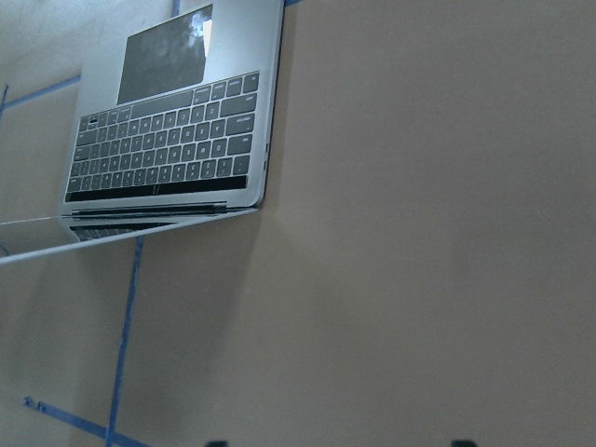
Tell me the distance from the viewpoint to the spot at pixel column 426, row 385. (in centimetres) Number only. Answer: 26.5
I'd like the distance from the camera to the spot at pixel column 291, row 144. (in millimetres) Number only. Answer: 352
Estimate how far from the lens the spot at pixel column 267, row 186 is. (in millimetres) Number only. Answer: 357
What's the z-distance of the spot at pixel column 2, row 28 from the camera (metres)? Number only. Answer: 0.712
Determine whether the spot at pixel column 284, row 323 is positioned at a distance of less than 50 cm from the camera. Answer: Yes
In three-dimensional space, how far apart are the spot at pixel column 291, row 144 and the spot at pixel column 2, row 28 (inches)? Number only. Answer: 26.0
